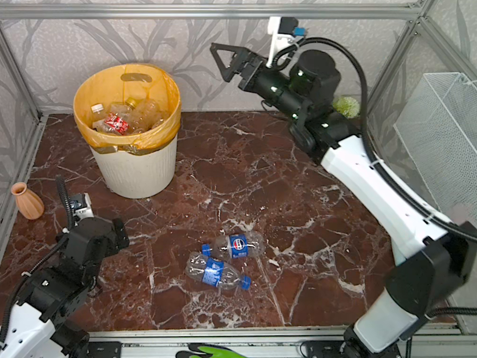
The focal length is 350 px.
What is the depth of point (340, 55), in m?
0.625
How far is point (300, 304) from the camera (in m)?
0.832
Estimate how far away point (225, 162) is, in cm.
109.9
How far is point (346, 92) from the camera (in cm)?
121.8
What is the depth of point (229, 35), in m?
1.047
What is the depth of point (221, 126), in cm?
119.4
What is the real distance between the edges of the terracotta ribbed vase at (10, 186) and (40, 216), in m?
0.114
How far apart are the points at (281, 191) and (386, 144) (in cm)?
43.8
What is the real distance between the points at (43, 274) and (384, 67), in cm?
112.9
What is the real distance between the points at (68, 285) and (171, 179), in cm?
53.5
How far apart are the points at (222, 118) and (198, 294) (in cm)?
59.6
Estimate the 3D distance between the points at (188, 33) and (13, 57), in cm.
54.0
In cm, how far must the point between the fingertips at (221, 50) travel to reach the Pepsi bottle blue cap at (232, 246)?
47.6
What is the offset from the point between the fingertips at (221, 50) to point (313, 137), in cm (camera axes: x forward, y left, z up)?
-12.1, -13.4, -17.1
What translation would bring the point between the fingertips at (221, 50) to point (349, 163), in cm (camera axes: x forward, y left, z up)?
-15.9, -17.5, -21.1
